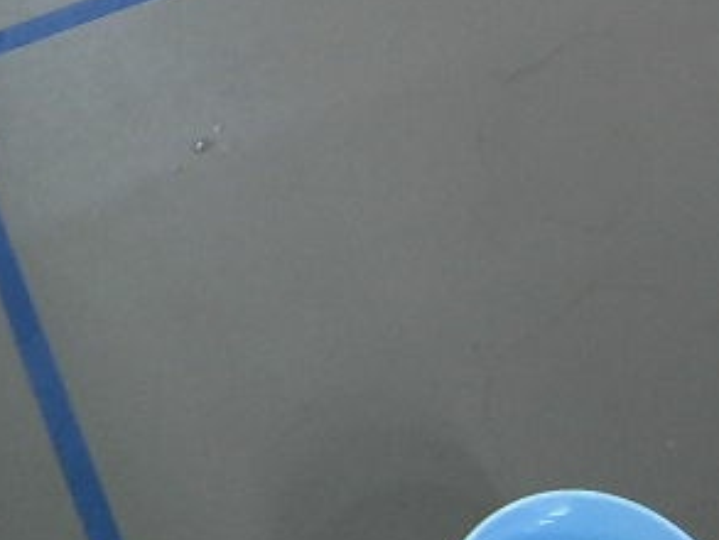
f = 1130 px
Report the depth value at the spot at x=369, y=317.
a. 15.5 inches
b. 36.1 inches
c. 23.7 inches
a.
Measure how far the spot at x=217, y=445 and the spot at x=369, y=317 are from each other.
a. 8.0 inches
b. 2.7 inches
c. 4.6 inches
b.
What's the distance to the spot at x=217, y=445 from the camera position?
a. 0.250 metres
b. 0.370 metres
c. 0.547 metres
b.
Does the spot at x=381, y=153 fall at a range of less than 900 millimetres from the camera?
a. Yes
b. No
a.
